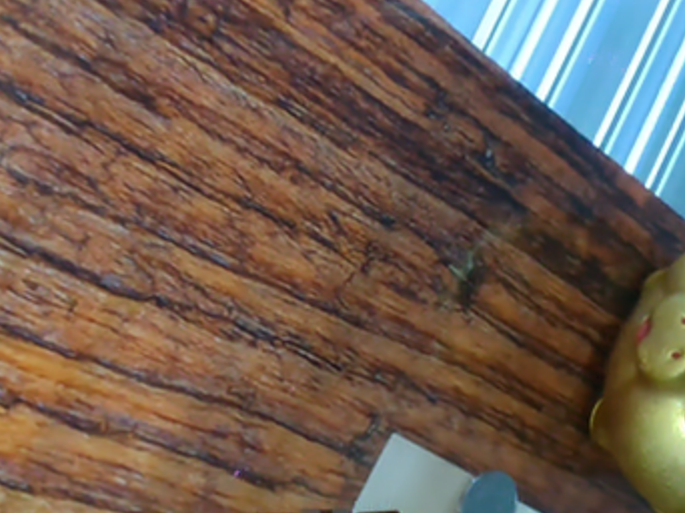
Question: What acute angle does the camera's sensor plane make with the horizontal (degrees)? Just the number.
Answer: 33

